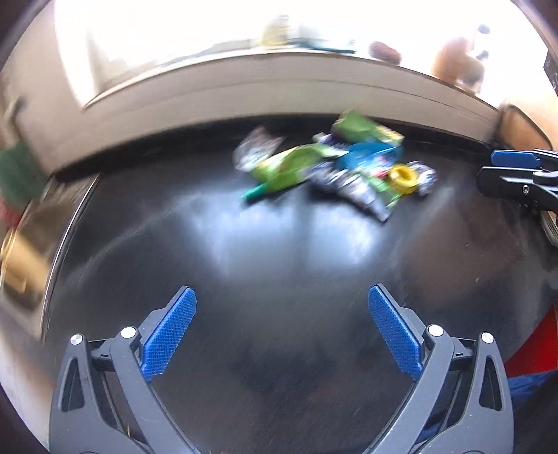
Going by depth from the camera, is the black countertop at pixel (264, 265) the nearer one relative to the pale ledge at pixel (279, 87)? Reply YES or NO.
YES.

